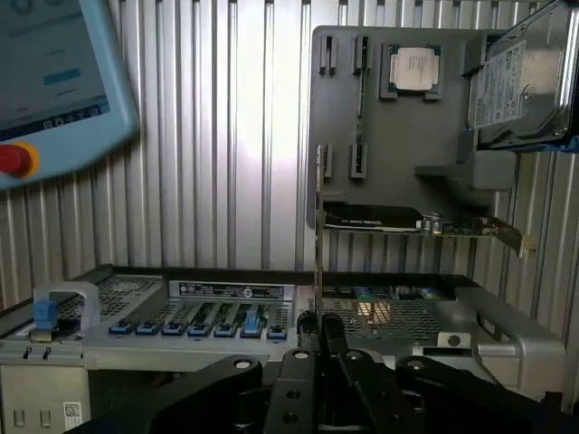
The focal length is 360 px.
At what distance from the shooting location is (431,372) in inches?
3.81

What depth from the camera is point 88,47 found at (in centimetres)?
34.9

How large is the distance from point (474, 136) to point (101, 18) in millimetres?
383

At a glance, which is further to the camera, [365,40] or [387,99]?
[387,99]

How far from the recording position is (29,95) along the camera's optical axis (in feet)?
1.189

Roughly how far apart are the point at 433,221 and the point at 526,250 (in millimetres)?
79

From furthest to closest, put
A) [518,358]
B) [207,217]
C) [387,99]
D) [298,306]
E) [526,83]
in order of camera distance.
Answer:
[207,217]
[387,99]
[298,306]
[526,83]
[518,358]

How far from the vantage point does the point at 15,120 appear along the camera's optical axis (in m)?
0.367

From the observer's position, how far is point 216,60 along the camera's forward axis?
387 millimetres

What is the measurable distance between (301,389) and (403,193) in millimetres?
336

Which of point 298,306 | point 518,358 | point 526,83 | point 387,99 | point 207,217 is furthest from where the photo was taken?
point 207,217

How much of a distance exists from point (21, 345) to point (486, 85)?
448mm

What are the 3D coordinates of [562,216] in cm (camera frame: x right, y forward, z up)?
(31.2, 40.2, 0.5)

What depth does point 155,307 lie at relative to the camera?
1.169ft

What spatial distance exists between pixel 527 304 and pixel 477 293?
125 mm

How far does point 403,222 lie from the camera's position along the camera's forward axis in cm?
32.7

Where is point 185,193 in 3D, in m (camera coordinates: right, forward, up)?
(-0.117, 0.405, 0.031)

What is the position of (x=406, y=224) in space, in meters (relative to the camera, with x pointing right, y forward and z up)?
(0.108, 0.327, -0.003)

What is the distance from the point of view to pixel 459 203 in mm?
391

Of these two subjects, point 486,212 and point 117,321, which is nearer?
point 117,321

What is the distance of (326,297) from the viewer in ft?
1.203

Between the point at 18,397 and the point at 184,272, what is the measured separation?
0.586 feet

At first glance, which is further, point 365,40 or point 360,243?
point 360,243
